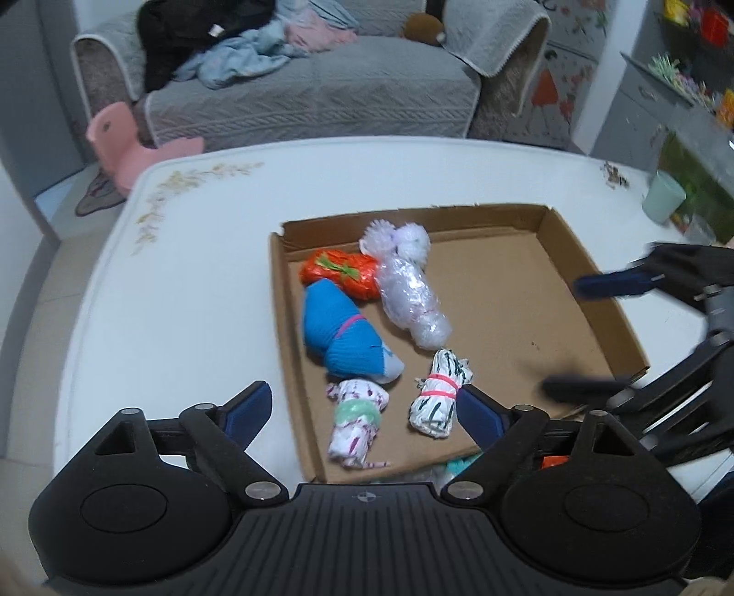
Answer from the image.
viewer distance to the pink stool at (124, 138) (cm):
73.1
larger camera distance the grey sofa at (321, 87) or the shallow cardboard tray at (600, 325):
grey sofa
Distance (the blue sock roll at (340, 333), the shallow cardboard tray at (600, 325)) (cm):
26.7
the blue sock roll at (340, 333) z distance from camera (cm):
24.6
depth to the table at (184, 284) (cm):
31.4
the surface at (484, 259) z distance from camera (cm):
34.9
